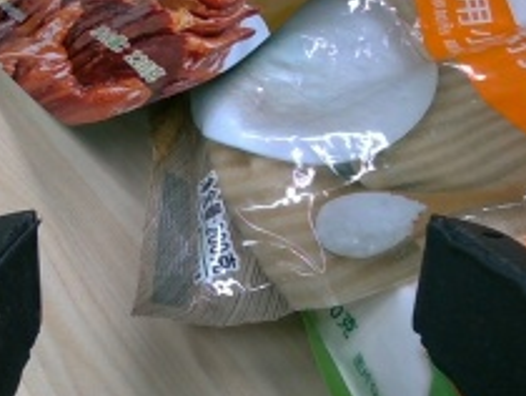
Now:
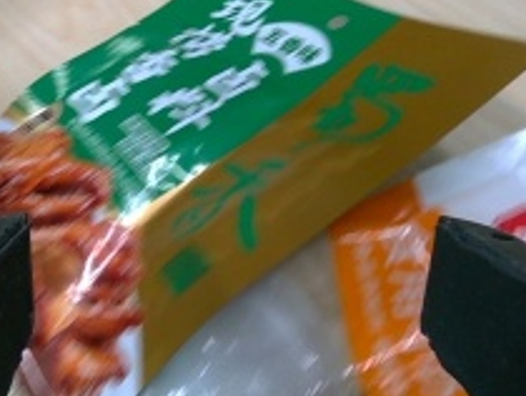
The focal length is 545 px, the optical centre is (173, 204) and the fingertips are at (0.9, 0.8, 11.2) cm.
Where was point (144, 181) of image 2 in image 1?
out of view
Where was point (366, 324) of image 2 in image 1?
[438, 28]
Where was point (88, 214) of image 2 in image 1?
out of view
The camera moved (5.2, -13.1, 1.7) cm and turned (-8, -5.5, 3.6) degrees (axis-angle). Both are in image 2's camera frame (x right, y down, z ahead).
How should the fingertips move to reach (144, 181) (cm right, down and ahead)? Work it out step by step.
In image 1: out of view, so can't triangulate
Depth ≈ 19.5 cm
Right of the camera = (x - centre x) × depth / focal length = (144 - 173) × 19.5 / 545 = -1.0 cm
Down from the camera = (y - centre y) × depth / focal length = (181 - 204) × 19.5 / 545 = -0.8 cm
From the fingertips = (right, down, depth) - fingertips = (-1.0, -0.8, 19.5) - (0.9, 0.8, 11.2) = (-1.9, -1.6, 8.3) cm
Between the fingers? no
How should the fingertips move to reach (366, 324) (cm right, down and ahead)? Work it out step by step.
In image 1: (438, 28)
Lens distortion: small
Without the rotation = (438, 28) rotated by (8, 5.5, -3.6) degrees = (510, -94)
Shift in y = -94 - 324 = -418 px
Pixels from centre = -94 - 204 = -298 px
Depth = (focal length × move down - pixels from centre × move ahead) / shift = (545 × (-13.1) - (-298) × 1.7) / (-418) = (-7139.5 - (-506.6)) / (-418) = -6632.9 / (-418) = 15.9 cm
Right of the camera = (x - centre x) × depth / focal length = (366 - 173) × 15.9 / 545 = 5.6 cm
Down from the camera = (y - centre y) × depth / focal length = (324 - 204) × 15.9 / 545 = 3.5 cm
From the fingertips = (right, down, depth) - fingertips = (5.6, 3.5, 15.9) - (0.9, 0.8, 11.2) = (4.7, 2.7, 4.7) cm
Between the fingers? no
